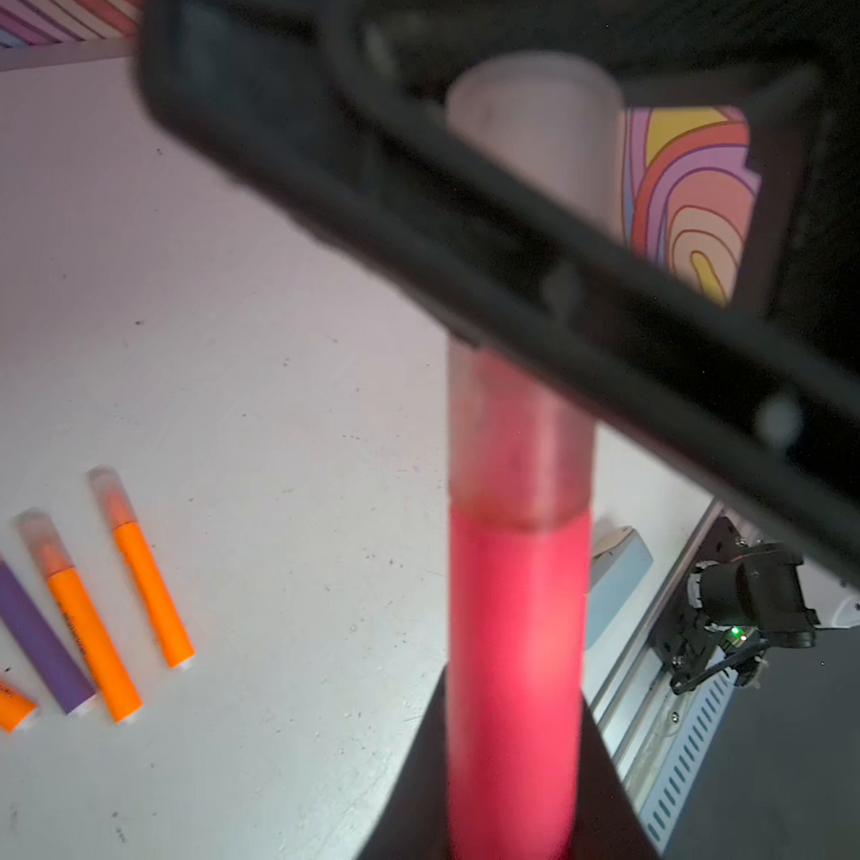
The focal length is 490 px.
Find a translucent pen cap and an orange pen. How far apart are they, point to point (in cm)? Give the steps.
Translucent pen cap: at (108, 488), depth ≈ 33.1 cm
Orange pen: at (171, 635), depth ≈ 32.4 cm
Gap across the image ≈ 10.1 cm
Depth gap = 33.1 - 32.4 = 0.7 cm
Distance = sqrt(gap across the image^2 + depth gap^2) = sqrt(10.1^2 + 0.7^2) = 10.1 cm
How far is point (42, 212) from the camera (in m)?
0.373
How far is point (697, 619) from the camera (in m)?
0.539
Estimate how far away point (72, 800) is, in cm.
28.7
